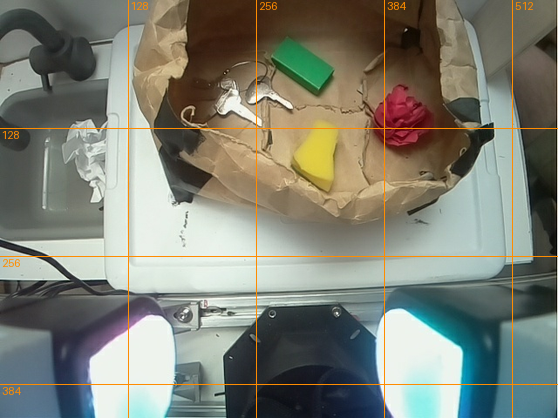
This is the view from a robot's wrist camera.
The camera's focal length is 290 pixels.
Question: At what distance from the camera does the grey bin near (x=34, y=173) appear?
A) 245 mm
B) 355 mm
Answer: B

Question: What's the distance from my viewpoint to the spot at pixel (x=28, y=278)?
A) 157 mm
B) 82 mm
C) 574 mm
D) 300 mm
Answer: D

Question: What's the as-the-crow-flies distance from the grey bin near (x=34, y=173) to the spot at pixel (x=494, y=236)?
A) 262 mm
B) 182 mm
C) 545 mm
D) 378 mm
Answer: C

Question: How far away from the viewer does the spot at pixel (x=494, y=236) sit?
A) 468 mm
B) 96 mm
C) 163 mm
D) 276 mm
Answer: D

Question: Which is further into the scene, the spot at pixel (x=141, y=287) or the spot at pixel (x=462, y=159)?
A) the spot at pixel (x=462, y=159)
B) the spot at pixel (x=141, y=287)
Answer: B

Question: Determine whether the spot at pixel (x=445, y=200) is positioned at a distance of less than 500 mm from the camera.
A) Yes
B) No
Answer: A

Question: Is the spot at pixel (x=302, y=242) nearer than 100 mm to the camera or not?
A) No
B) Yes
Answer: A

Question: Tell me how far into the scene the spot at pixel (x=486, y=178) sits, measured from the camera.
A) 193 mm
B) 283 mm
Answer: B

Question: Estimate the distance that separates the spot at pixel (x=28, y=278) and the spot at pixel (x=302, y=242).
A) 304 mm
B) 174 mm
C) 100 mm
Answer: A

